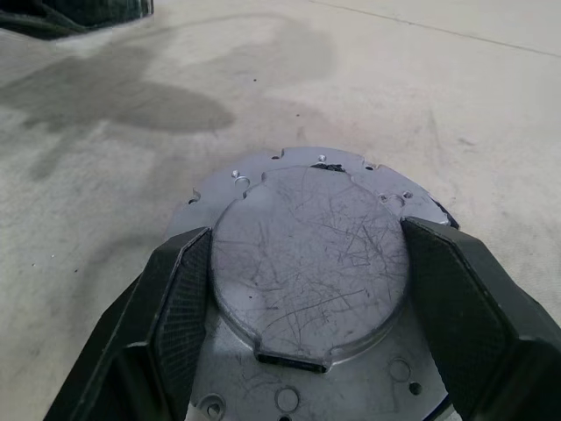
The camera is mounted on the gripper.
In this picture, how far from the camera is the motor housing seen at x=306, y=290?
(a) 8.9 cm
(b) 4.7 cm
a
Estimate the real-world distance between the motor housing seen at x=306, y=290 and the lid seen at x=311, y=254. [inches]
0.4 in.
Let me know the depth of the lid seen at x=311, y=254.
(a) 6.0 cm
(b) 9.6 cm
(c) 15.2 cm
b
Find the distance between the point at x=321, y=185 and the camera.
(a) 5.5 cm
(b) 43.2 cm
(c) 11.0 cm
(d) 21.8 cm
c
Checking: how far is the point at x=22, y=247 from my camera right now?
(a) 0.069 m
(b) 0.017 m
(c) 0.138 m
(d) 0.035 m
c
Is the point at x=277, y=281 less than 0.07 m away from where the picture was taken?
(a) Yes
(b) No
b
